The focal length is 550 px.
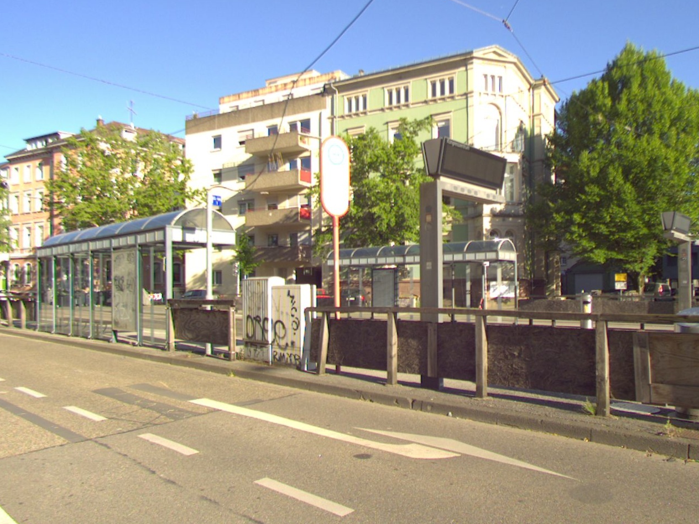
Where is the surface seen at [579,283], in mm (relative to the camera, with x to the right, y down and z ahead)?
(21091, 1928, 48914)

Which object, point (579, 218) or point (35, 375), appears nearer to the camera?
point (35, 375)

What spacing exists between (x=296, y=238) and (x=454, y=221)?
12921 millimetres

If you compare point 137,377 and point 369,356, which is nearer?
point 369,356

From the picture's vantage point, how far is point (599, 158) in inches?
1156

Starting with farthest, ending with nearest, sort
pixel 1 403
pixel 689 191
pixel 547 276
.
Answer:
1. pixel 547 276
2. pixel 689 191
3. pixel 1 403

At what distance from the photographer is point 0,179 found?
61035 mm

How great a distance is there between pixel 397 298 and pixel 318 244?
12339 millimetres

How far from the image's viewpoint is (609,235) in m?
30.6

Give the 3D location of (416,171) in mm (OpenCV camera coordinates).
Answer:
(4106, -5366, 33465)

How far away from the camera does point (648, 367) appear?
196 inches

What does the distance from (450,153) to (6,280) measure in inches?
2790

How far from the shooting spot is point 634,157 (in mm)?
27264

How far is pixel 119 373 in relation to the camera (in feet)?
32.1

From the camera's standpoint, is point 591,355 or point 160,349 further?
point 160,349

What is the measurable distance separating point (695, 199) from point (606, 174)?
6064 millimetres

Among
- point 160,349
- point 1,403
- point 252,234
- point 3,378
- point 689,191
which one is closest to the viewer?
point 1,403

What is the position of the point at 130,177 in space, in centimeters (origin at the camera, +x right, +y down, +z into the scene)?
(-1816, -687, 4808)

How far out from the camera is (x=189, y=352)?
11835 millimetres

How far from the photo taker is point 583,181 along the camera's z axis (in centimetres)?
2862

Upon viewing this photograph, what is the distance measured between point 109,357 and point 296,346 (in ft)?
18.1

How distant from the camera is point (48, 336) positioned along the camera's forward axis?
16.7 meters

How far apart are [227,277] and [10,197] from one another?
3140 cm
